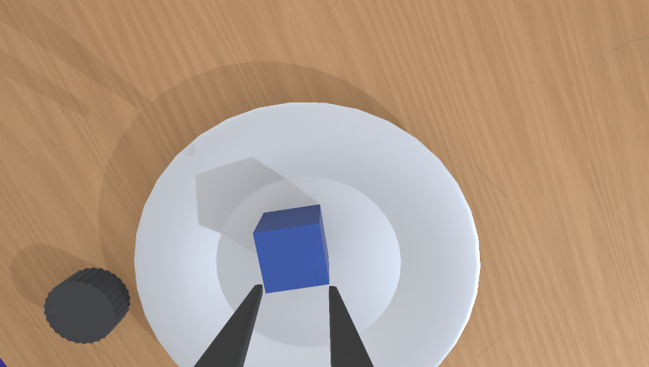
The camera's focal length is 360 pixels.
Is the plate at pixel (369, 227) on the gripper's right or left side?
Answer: right
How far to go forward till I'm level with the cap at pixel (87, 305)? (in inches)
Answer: 2.0
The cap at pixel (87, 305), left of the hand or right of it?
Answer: left
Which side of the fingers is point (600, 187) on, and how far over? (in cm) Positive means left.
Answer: -19.4
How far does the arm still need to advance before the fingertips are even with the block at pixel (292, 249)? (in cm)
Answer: 3.1
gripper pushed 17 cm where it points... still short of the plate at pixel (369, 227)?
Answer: no
